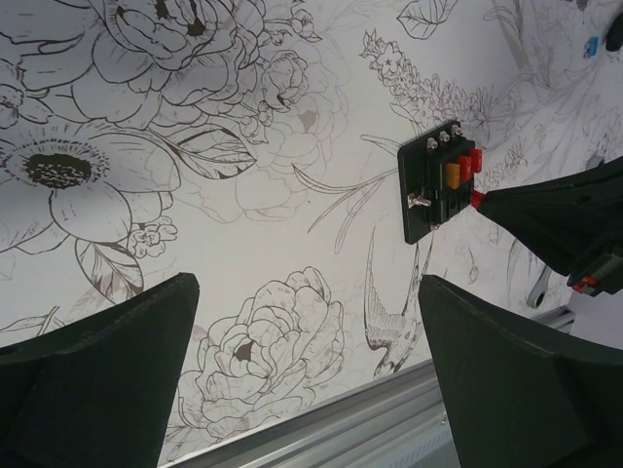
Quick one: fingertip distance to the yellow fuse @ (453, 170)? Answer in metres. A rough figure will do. 0.19 m
